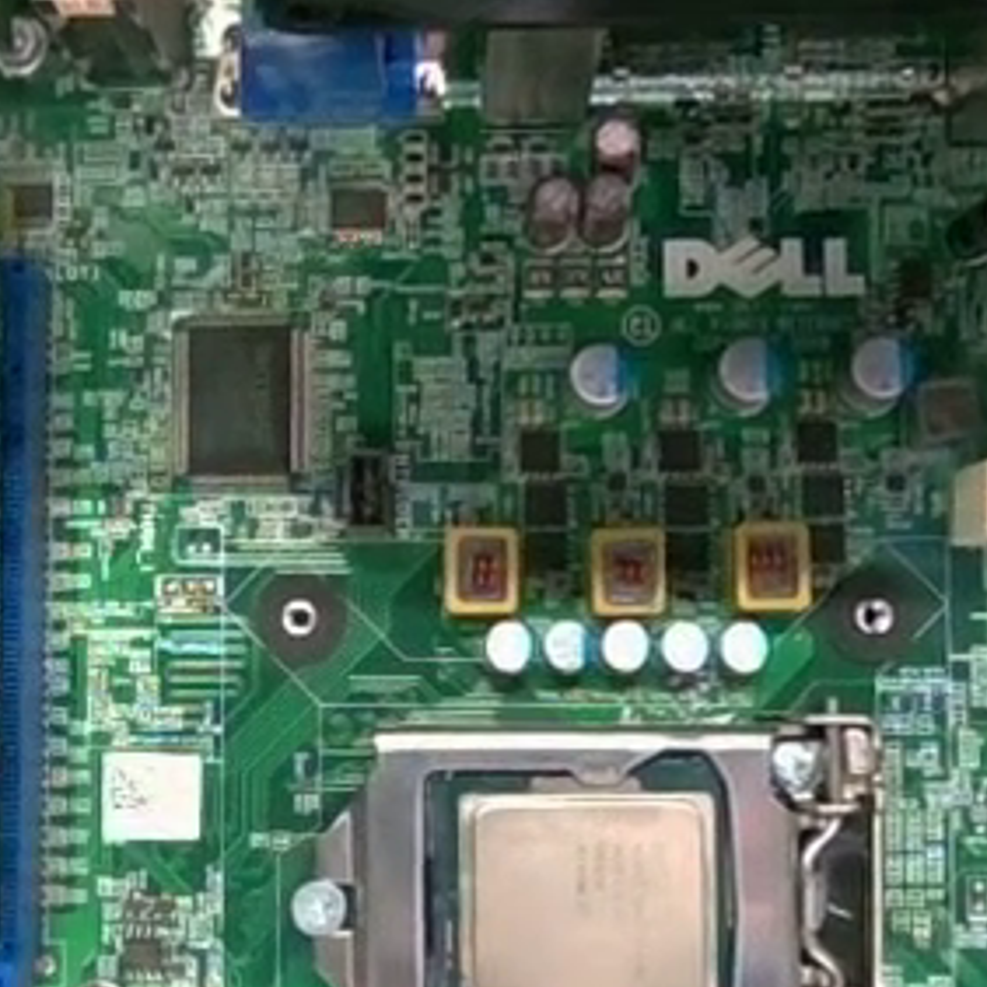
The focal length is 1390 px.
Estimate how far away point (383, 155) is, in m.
0.19
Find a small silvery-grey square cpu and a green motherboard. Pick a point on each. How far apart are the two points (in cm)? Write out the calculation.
Small silvery-grey square cpu: pixel (586, 883), depth ≈ 17.6 cm
Green motherboard: pixel (390, 435), depth ≈ 18.6 cm
Offset across the image ≈ 6.3 cm
Depth offset = 18.6 − 17.6 = 1.0 cm
Total distance = √(offset across the image² + depth offset²) = √(6.3² + 1.0²) = 6.4 cm
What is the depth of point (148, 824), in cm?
18.5
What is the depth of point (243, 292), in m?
0.19
